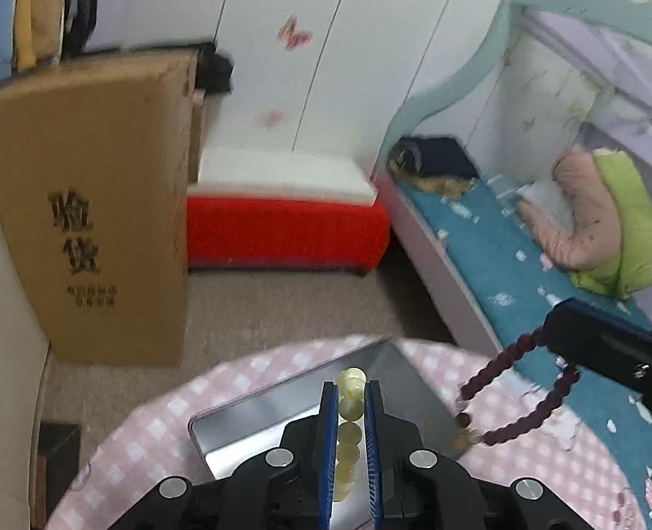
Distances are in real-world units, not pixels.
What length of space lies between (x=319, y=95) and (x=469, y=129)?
0.733 metres

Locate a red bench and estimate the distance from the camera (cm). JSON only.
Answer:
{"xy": [285, 221], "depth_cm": 118.8}

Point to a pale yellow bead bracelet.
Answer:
(350,422)

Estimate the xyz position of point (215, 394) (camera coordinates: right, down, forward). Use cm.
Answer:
(-8.4, 9.5, 23.7)

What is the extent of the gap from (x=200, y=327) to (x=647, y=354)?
118.4 centimetres

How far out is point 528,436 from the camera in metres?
0.257

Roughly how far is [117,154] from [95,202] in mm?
119

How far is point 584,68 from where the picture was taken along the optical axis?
122.3 centimetres

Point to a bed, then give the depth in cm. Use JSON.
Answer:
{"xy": [548, 277], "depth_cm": 109.9}

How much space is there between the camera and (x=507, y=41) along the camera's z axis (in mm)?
1158

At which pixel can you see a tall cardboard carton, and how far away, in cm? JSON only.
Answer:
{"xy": [90, 210], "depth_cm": 59.3}

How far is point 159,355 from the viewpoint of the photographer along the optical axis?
0.930 meters

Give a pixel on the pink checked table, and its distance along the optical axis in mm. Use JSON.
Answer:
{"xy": [129, 467], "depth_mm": 175}

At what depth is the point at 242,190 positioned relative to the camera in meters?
1.120

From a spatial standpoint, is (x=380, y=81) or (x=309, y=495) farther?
(x=380, y=81)

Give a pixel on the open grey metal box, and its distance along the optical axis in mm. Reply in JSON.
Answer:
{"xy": [263, 422], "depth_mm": 167}

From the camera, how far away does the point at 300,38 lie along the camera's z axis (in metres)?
1.083

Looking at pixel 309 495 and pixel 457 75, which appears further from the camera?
pixel 457 75

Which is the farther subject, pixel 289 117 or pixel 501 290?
pixel 289 117

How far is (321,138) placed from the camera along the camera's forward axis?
139.5cm

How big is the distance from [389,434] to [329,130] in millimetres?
1430

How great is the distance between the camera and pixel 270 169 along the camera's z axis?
4.036 feet

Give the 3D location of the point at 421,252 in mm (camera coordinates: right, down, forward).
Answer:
(329, -47, 1169)
